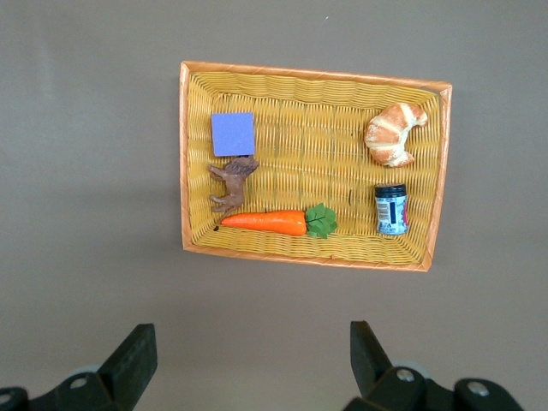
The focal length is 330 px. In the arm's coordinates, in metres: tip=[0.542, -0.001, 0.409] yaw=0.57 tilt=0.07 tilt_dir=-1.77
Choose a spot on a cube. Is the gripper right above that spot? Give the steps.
Cube: at (233, 128)
Spot straight below the gripper: (278, 202)
Error right in the picture ~ -0.062 m
Error up in the picture ~ 0.120 m
Picture right, in the arm's axes = (cos(yaw), sin(yaw)) = (cos(0.57), sin(0.57)) = (0.842, 0.540)
Picture up, in the arm's axes = (-sin(yaw), cos(yaw)) = (-0.540, 0.842)
Move = error right * picture right + error up * picture up = -0.062 * (0.842, 0.540) + 0.120 * (-0.540, 0.842) = (-0.117, 0.068) m
New position = tip + move = (0.542, -0.001) + (-0.117, 0.068) = (0.425, 0.067) m
Distance to move = sqrt((-0.117)**2 + 0.068**2) = 0.135 m
Lined up (within 0.02 m)? 0.135 >= 0.02, so no
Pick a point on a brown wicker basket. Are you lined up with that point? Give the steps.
Brown wicker basket: at (312, 115)
Spot straight below the gripper: (278, 202)
Error right in the picture ~ 0.058 m
Error up in the picture ~ 0.143 m
Picture right, in the arm's axes = (cos(yaw), sin(yaw)) = (cos(0.57), sin(0.57)) = (0.842, 0.540)
Picture up, in the arm's axes = (-sin(yaw), cos(yaw)) = (-0.540, 0.842)
Move = error right * picture right + error up * picture up = 0.058 * (0.842, 0.540) + 0.143 * (-0.540, 0.842) = (-0.028, 0.152) m
New position = tip + move = (0.542, -0.001) + (-0.028, 0.152) = (0.514, 0.151) m
Distance to move = sqrt((-0.028)**2 + 0.152**2) = 0.155 m
Lined up (within 0.02 m)? 0.155 >= 0.02, so no
